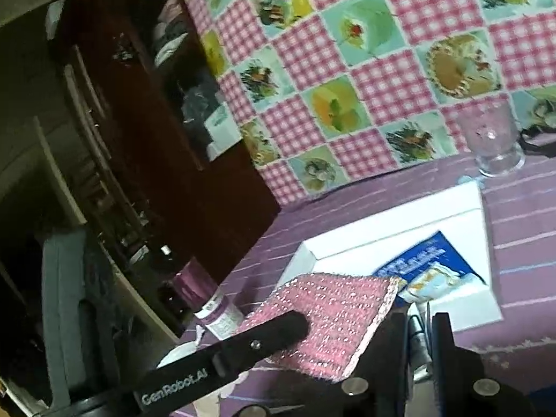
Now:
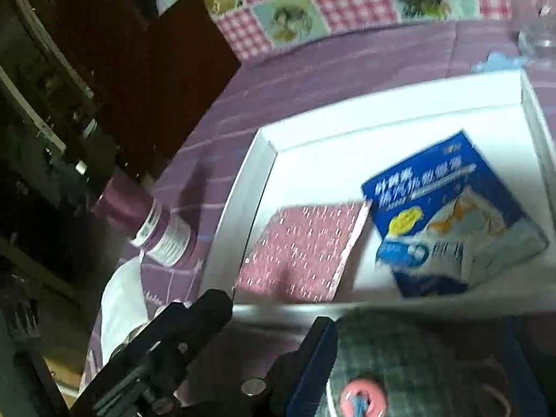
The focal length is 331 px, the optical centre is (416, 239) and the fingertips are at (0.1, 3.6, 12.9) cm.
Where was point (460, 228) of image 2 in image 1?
[429, 285]
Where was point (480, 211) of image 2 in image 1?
[443, 274]
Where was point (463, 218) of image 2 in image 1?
[432, 280]
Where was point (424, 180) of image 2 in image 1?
[410, 263]
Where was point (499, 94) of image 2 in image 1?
[462, 202]
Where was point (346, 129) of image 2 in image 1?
[360, 243]
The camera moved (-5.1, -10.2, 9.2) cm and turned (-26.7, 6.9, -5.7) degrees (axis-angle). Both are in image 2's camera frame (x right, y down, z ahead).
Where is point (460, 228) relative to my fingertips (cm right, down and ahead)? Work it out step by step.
Match in image 1: (429, 285)
Lens distortion: small
Without the rotation = (429, 285) rotated by (26.7, -6.9, 5.7) degrees = (391, 125)
Disparity in y = 125 - 228 = -103 px
Pixels from centre = 125 - 239 = -114 px
Depth = (focal length × move down - pixels from centre × move ahead) / disparity = (331 × (-10.2) - (-114) × 9.2) / (-103) = (-3376.2 - (-1048.8)) / (-103) = -2327.4 / (-103) = 22.6 cm
Right of the camera = (x - centre x) × depth / focal length = (460 - 416) × 22.6 / 331 = 3.0 cm
Down from the camera = (y - centre y) × depth / focal length = (228 - 239) × 22.6 / 331 = -0.8 cm
From the fingertips = (right, down, depth) - fingertips = (3.0, -0.8, 22.6) - (0.1, 3.6, 12.9) = (2.9, -4.4, 9.7) cm
Between the fingers? no
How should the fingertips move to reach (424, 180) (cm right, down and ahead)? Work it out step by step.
Match in image 1: (410, 263)
Lens distortion: small
Without the rotation = (410, 263) rotated by (26.7, -6.9, 5.7) degrees = (373, 98)
Disparity in y = 98 - 180 = -82 px
Pixels from centre = 98 - 239 = -141 px
Depth = (focal length × move down - pixels from centre × move ahead) / disparity = (331 × (-10.2) - (-141) × 9.2) / (-82) = (-3376.2 - (-1297.2)) / (-82) = -2079 / (-82) = 25.4 cm
Right of the camera = (x - centre x) × depth / focal length = (424 - 416) × 25.4 / 331 = 0.6 cm
Down from the camera = (y - centre y) × depth / focal length = (180 - 239) × 25.4 / 331 = -4.5 cm
From the fingertips = (right, down, depth) - fingertips = (0.6, -4.5, 25.4) - (0.1, 3.6, 12.9) = (0.5, -8.1, 12.5) cm
Between the fingers? no
